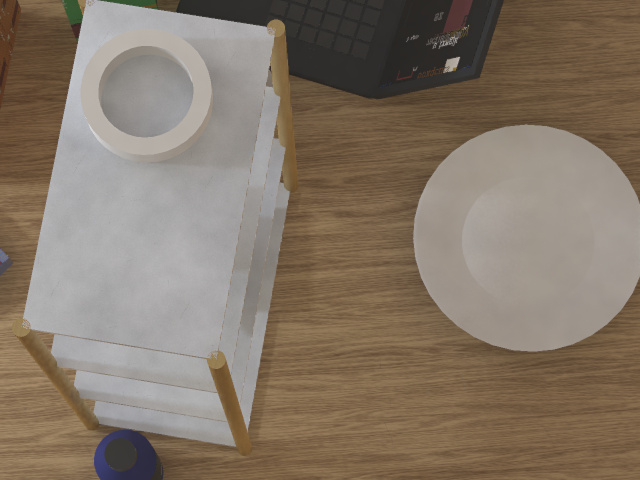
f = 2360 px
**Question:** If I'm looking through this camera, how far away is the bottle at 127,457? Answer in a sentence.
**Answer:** From the viewpoint of this photo, the bottle at 127,457 is 2.22 metres away.

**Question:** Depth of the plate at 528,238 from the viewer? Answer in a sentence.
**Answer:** The plate at 528,238 lies at roughly 2.41 metres from the camera.

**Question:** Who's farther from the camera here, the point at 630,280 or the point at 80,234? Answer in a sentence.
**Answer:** Looking at the point at 630,280 and the point at 80,234, the one further back is the point at 630,280.

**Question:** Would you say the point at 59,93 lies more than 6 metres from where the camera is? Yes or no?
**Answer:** no

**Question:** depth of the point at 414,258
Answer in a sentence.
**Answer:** In camera coordinates, the point at 414,258 has a depth of 2.41 metres.

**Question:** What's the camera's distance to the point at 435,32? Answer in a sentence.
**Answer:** The point at 435,32 lies at roughly 2.36 metres from the camera.

